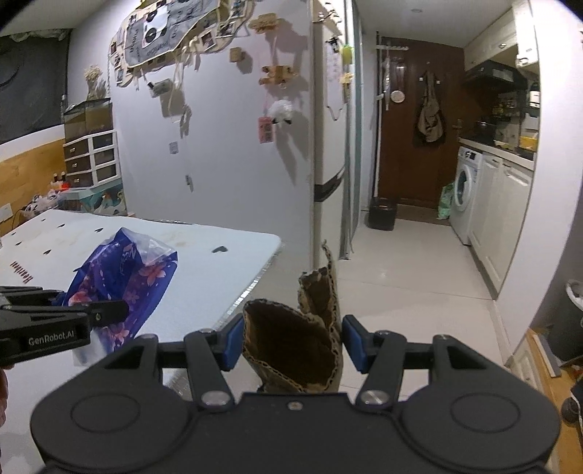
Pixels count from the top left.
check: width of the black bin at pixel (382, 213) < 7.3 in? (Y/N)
N
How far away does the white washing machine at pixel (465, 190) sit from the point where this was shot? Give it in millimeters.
1996 mm
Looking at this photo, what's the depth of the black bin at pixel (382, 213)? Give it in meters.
2.309 m
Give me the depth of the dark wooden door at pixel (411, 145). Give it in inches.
100.0 in
